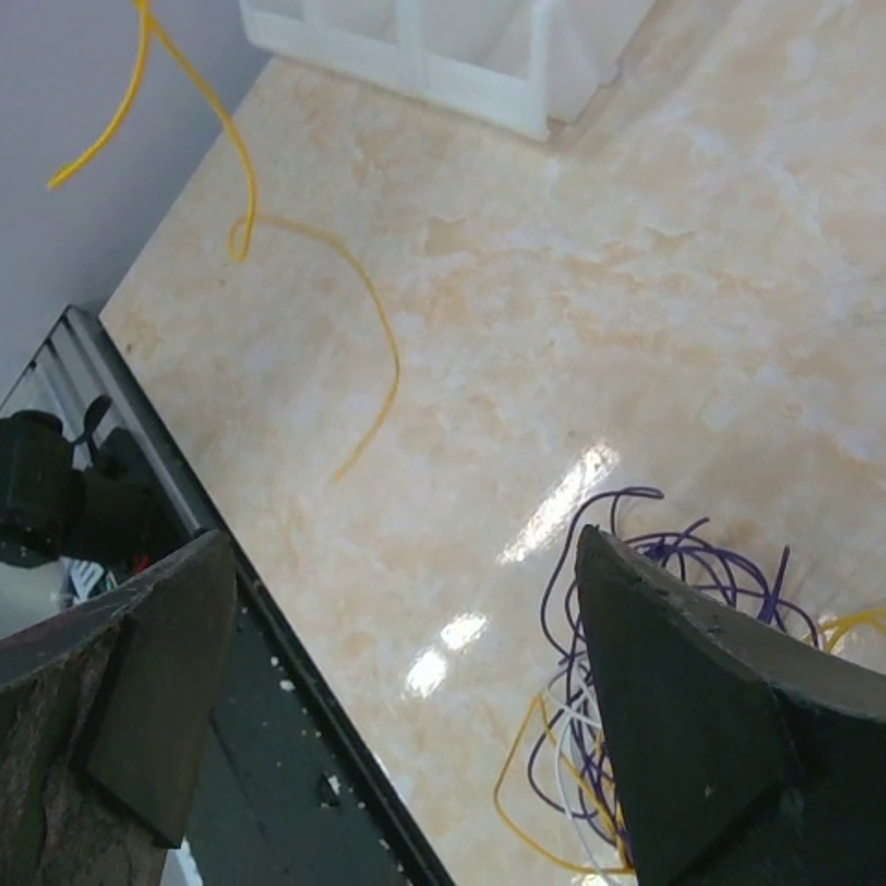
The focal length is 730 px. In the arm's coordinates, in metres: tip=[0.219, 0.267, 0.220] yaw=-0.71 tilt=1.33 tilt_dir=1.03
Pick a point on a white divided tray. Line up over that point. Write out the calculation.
White divided tray: pixel (373, 41)
Where the gripper would land: (681, 658)
Offset right in the image ≈ -0.130 m
Offset up in the image ≈ 0.405 m
Image right, in the arm's axes = (cos(yaw), sin(yaw)) = (cos(-0.71), sin(-0.71)) = (0.758, -0.652)
Image up, in the arm's axes = (-sin(yaw), cos(yaw)) = (0.652, 0.758)
Move = offset right × image right + offset up × image up = -0.130 × (0.758, -0.652) + 0.405 × (0.652, 0.758) = (0.166, 0.392) m
Target = tip + move = (0.219, 0.267) + (0.166, 0.392) = (0.385, 0.659) m
Distance to move = √(0.166² + 0.392²) = 0.426 m
Lined up to begin with (within 0.02 m)? 0.426 ≥ 0.02, so no
